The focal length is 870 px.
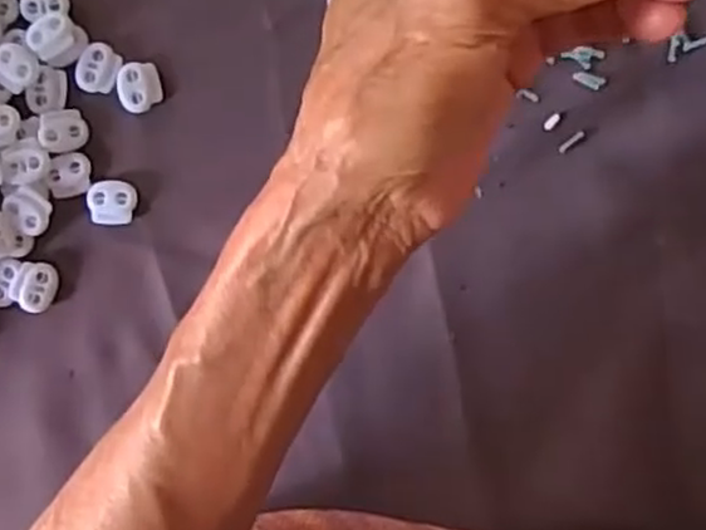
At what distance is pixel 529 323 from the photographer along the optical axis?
38.7cm

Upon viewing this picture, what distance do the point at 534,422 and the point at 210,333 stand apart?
0.18 m

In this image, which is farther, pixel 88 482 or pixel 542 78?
pixel 542 78

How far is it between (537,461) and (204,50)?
225mm

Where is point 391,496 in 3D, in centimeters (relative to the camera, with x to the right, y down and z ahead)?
(1.5, 9.8, 39.0)

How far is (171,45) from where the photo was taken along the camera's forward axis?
0.38 metres

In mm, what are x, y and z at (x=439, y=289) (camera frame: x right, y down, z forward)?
(36, 10, 388)

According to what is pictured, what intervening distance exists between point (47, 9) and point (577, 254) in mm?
256

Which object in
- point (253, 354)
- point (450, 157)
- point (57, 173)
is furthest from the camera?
point (57, 173)

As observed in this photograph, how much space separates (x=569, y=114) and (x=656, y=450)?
0.14 m

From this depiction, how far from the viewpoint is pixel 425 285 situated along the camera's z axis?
0.39 meters

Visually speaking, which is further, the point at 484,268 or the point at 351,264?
the point at 484,268

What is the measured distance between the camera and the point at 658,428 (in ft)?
1.28

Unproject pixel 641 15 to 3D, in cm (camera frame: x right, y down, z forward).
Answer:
(7.7, -6.8, 24.1)

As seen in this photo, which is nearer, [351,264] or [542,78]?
[351,264]

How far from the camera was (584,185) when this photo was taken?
1.260ft

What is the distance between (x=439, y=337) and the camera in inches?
15.33

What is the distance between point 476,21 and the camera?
8.24 inches

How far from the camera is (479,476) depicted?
15.14 inches

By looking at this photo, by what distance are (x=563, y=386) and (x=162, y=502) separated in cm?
18.5

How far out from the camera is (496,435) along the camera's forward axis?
0.39 meters

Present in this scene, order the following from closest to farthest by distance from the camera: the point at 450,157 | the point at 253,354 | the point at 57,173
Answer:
1. the point at 450,157
2. the point at 253,354
3. the point at 57,173

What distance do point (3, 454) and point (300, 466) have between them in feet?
0.45
